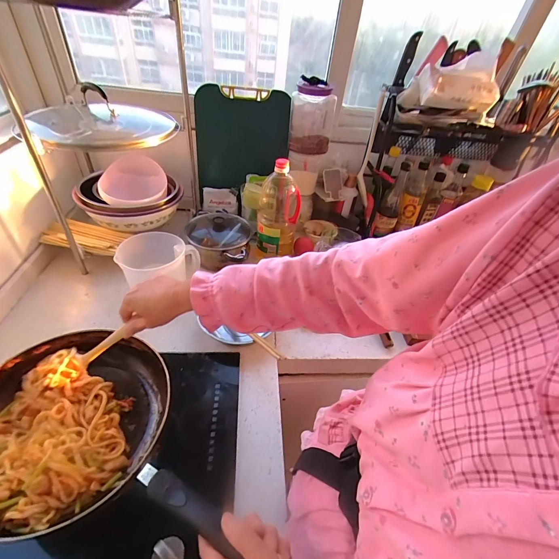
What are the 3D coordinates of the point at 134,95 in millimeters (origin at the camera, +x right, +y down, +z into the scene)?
(-401, -509, 824)

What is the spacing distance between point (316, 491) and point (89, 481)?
0.280 m

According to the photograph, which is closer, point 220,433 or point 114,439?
point 114,439

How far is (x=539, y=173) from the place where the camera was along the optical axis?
0.671 feet

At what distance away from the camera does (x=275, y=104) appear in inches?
34.52

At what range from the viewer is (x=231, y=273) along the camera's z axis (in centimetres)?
39.9

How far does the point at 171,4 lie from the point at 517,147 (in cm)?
101.4

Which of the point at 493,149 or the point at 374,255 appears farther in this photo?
the point at 493,149

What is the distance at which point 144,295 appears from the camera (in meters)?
0.414

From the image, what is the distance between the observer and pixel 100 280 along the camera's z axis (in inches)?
30.05

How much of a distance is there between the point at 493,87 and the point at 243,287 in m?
0.855

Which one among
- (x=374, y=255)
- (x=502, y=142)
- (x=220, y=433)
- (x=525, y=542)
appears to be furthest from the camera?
(x=502, y=142)

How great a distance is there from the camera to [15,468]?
365 mm

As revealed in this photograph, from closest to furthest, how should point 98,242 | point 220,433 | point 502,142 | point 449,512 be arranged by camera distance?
point 449,512 < point 220,433 < point 98,242 < point 502,142

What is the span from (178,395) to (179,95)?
0.766 m

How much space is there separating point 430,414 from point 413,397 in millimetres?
19

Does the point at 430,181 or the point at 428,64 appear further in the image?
the point at 430,181

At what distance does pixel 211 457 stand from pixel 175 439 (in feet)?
0.319

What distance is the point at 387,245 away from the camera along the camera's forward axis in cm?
29.9

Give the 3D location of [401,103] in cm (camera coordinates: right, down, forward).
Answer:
(33.7, -48.4, 82.0)

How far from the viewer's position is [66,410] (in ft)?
1.372

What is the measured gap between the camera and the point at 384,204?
0.996 m

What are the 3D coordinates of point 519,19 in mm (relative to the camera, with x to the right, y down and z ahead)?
(665, -721, 827)
